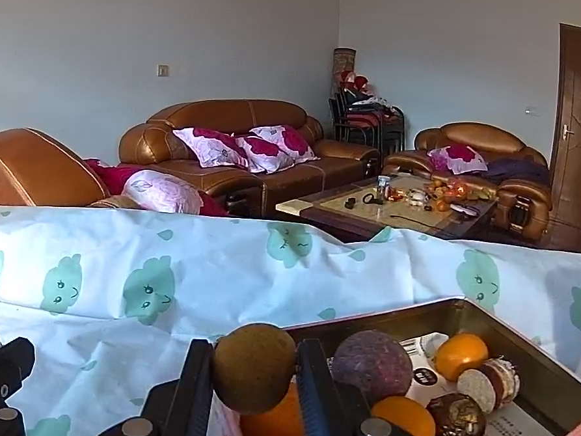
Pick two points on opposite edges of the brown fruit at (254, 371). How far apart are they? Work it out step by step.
Actual size ~ 2.7 cm
Endpoints: (254, 323), (254, 414)
Size in pixels = 414 - 323 = 91 px
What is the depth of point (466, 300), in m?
0.270
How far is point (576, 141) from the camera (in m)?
2.957
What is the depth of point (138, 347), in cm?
28.4
